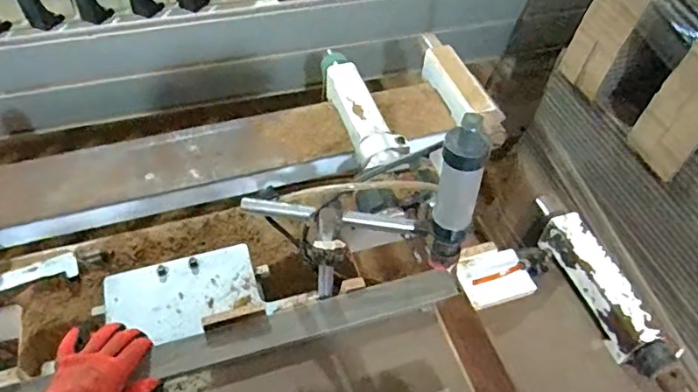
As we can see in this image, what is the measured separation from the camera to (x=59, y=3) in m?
1.15

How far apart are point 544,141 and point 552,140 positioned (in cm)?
3.4

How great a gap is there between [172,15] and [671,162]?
112.3 centimetres

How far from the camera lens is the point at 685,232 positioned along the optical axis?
1.12 m

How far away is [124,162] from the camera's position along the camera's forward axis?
0.92m

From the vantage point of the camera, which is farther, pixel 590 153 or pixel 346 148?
pixel 590 153

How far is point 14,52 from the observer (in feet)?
3.95

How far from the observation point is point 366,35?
1487 mm

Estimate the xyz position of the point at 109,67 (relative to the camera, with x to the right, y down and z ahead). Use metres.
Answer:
(-0.598, -0.319, 1.305)

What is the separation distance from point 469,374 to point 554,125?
0.91 metres

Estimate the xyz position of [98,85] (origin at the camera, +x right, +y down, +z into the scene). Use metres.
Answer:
(-0.629, -0.278, 1.315)

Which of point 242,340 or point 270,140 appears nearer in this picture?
point 242,340

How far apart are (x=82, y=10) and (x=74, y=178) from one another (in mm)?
489

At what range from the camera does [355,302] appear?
0.74 m

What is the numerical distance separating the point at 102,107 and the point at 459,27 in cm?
99.7

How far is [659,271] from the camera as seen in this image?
1.21 meters

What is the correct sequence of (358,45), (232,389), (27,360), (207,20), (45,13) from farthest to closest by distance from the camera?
(358,45) > (207,20) > (45,13) > (27,360) > (232,389)

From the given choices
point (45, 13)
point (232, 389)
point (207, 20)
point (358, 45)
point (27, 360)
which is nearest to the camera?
point (232, 389)

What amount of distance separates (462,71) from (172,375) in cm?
72.3

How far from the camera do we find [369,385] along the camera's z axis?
2.219ft

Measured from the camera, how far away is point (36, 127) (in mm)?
1296

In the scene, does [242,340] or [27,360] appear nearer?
[242,340]

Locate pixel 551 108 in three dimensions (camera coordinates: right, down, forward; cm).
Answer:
(52.2, -22.6, 139.8)
